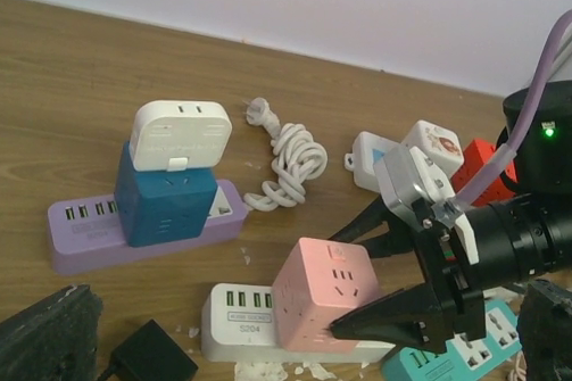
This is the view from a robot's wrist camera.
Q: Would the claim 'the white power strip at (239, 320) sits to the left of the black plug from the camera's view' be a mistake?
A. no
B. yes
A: B. yes
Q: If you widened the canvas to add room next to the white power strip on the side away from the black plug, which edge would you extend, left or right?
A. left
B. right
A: B. right
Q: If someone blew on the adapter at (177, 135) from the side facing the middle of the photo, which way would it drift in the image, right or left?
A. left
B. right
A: A. left
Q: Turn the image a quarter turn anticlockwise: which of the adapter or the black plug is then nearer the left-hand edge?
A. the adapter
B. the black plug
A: A. the adapter
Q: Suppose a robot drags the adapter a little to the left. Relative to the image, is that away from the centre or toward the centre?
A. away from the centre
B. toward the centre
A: A. away from the centre
